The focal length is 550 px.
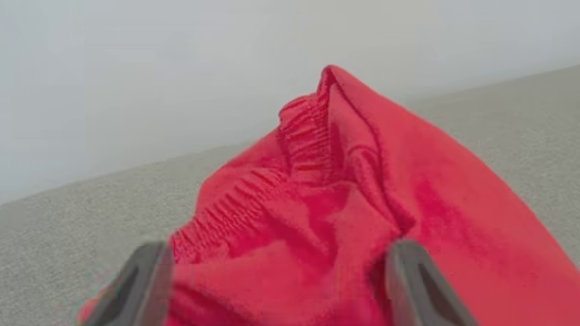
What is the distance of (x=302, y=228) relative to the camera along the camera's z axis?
12.2cm

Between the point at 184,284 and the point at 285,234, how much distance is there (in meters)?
0.026

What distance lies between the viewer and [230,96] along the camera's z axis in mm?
579

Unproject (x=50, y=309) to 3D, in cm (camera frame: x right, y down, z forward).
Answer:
(-11.2, 6.8, 24.8)

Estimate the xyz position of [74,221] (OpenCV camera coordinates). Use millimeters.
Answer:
(-121, 33, 305)

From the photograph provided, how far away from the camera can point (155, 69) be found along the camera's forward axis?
20.88 inches

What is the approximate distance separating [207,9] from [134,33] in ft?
0.233

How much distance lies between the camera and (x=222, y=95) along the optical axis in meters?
0.575

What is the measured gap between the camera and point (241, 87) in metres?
0.579

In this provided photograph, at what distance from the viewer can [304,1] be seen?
566 mm

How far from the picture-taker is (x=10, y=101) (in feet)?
1.585

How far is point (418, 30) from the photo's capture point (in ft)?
2.127

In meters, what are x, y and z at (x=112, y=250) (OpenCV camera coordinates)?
(-0.092, 0.045, 0.281)

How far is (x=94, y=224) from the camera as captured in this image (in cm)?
30.2
